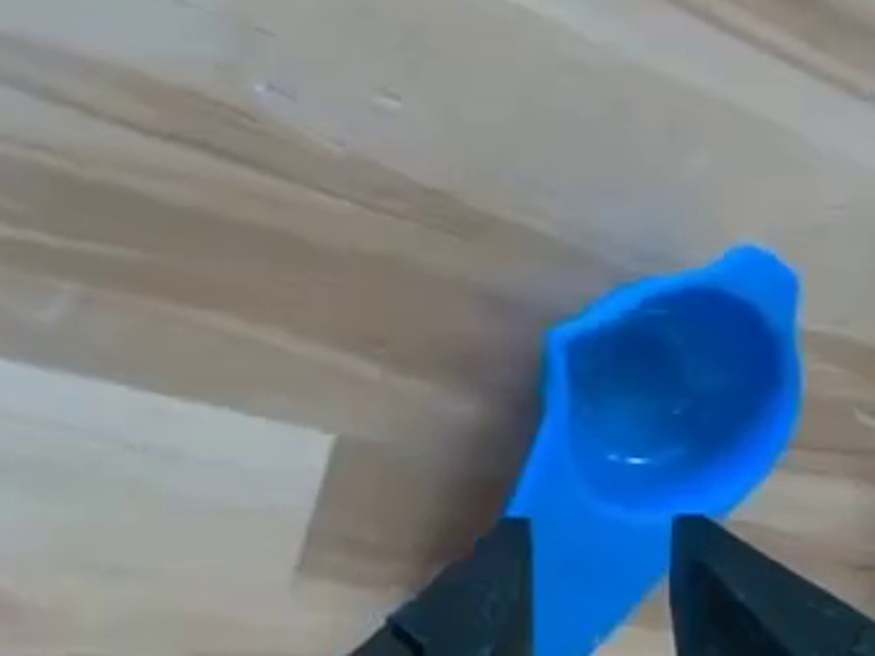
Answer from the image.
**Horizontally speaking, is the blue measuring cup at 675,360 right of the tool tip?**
yes

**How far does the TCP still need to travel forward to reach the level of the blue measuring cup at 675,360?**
about 75 mm

